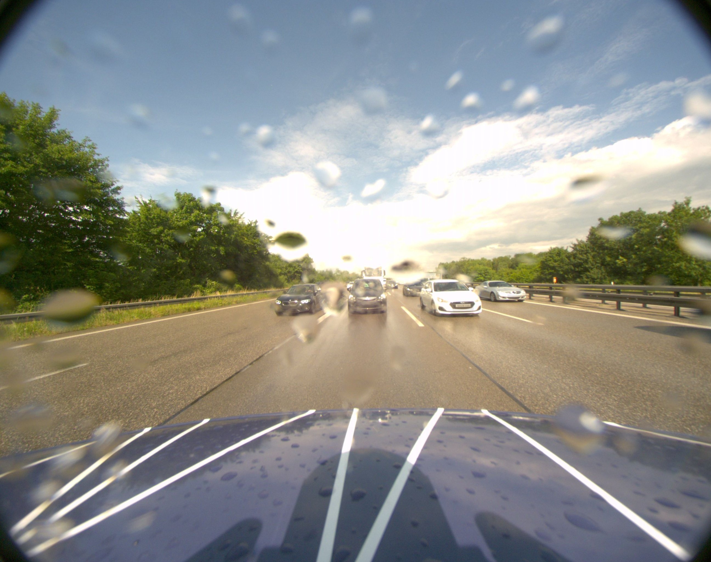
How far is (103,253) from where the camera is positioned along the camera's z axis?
14.7m

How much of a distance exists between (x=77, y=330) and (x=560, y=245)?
65.4 metres

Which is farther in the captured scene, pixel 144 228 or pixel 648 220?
pixel 648 220

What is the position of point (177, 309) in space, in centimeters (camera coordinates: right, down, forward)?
(-1003, 145, 1395)

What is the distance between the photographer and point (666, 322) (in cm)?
805

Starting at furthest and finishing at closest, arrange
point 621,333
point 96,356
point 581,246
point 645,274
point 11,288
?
point 581,246, point 645,274, point 11,288, point 621,333, point 96,356

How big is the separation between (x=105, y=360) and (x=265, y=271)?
1246 inches

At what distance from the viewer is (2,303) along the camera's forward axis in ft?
34.7

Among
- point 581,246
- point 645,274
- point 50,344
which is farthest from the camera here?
point 581,246

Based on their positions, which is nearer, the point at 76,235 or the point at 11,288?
the point at 11,288

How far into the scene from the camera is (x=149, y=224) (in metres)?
18.0

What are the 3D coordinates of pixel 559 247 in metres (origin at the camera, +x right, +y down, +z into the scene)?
(40.29, -7.20, 49.56)

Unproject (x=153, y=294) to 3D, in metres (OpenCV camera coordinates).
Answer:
(-13.69, 0.71, 16.81)

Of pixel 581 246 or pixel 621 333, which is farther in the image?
pixel 581 246

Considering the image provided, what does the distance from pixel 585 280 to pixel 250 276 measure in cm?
5024

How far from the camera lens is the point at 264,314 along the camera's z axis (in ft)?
43.7

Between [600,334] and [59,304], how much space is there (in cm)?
2297

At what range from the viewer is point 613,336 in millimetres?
6506

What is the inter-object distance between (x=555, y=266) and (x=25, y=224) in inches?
2596

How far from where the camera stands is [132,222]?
45.5ft

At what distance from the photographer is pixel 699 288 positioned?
537 cm

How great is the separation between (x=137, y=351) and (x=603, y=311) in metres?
16.9

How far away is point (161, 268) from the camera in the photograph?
1915 cm
